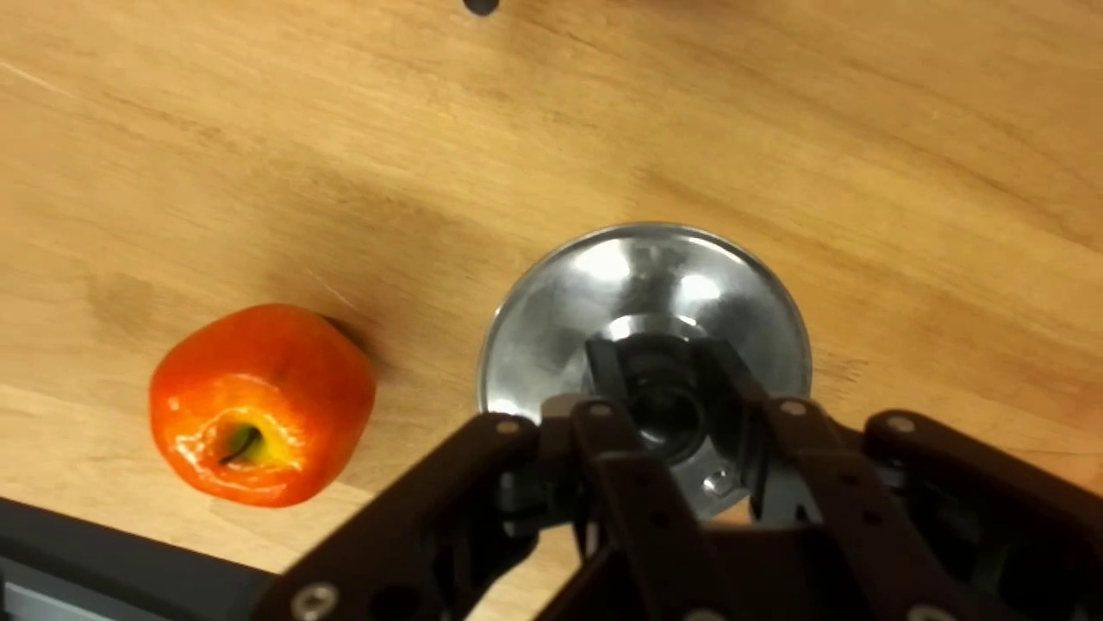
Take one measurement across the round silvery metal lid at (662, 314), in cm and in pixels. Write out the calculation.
True span ~ 8.8 cm
Endpoints: (488, 332), (793, 302)
Span in the image = sqrt((793 - 488)**2 + (332 - 302)**2) = 306 px
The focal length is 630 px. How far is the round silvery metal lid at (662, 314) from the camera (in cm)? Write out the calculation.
Depth = focal length * true span / span in the image = 630 * 8.8 / 306 = 18.1 cm
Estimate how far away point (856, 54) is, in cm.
24.7
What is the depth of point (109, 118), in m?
0.266
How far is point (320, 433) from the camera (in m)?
0.235
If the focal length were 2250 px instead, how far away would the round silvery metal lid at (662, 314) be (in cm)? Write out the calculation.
Depth = focal length * true span / span in the image = 2250 * 8.8 / 306 = 64.7 cm
